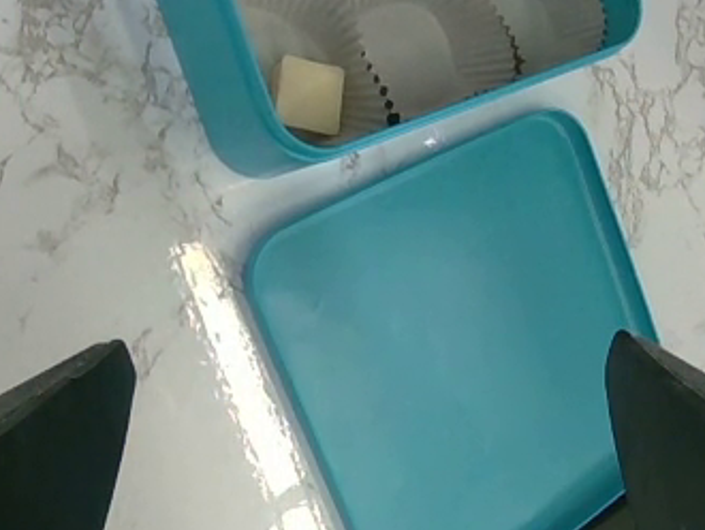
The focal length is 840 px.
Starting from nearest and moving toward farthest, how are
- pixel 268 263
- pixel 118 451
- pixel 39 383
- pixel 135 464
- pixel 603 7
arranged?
pixel 39 383 → pixel 118 451 → pixel 135 464 → pixel 268 263 → pixel 603 7

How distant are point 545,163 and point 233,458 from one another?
200 millimetres

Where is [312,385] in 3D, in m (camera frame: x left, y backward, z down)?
(0.016, -0.342, 0.049)

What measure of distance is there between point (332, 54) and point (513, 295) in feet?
0.465

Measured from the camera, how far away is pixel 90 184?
0.304 meters

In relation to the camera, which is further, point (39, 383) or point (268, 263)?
point (268, 263)

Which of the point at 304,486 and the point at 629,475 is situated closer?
the point at 629,475

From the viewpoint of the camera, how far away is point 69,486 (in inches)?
4.75

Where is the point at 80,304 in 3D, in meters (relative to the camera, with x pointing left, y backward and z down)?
(0.097, -0.301, 0.014)

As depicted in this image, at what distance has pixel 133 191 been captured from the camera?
310mm

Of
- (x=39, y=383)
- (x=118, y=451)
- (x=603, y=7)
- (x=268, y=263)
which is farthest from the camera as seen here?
(x=603, y=7)

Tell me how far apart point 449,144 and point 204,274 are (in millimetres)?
127

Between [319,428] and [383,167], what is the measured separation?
0.113 m

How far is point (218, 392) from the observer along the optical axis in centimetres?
32.4

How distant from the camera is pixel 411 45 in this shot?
1.185 ft

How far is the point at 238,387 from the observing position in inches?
12.90

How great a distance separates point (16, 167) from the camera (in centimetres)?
29.2

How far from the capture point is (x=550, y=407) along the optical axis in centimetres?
39.8

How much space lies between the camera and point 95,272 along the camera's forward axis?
0.997ft

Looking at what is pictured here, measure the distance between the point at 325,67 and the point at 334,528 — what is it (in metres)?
0.186

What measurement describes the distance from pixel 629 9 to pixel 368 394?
7.87 inches

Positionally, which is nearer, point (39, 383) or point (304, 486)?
point (39, 383)

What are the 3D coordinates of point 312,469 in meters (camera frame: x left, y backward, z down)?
(0.016, -0.341, 0.082)
